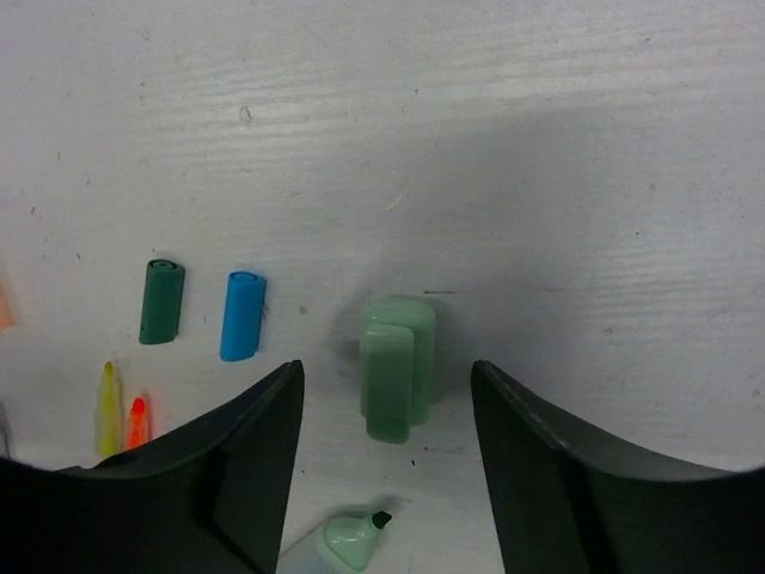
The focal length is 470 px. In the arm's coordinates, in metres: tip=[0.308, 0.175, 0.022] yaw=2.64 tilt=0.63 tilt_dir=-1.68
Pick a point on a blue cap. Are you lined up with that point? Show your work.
Blue cap: pixel (245, 293)
Where the gripper would land if it went straight down: (387, 350)
Error right in the image ≈ -0.050 m
Error up in the image ≈ 0.015 m
Image right, in the arm's axes = (cos(yaw), sin(yaw)) = (cos(2.64), sin(2.64)) = (-0.877, 0.481)
Image up, in the arm's axes = (-sin(yaw), cos(yaw)) = (-0.481, -0.877)
Move = error right · image right + error up · image up = -0.050 · (-0.877, 0.481) + 0.015 · (-0.481, -0.877) = (0.037, -0.037) m
Goal = tip + move = (0.308, 0.175) + (0.037, -0.037) = (0.345, 0.138) m
Length of the move = √(0.037² + (-0.037)²) = 0.052 m
Lined up (within 0.02 m)? 0.052 ≥ 0.02, so no
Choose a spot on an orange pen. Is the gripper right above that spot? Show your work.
Orange pen: pixel (139, 419)
Where the gripper would land if it went straight down: (387, 350)
Error right in the image ≈ -0.106 m
Error up in the image ≈ -0.043 m
Image right, in the arm's axes = (cos(yaw), sin(yaw)) = (cos(2.64), sin(2.64)) = (-0.877, 0.481)
Image up, in the arm's axes = (-sin(yaw), cos(yaw)) = (-0.481, -0.877)
Move = error right · image right + error up · image up = -0.106 · (-0.877, 0.481) + (-0.043) · (-0.481, -0.877) = (0.114, -0.013) m
Goal = tip + move = (0.308, 0.175) + (0.114, -0.013) = (0.422, 0.162) m
Length of the move = √(0.114² + (-0.013)²) = 0.115 m
Lined up (within 0.02 m)? 0.115 ≥ 0.02, so no
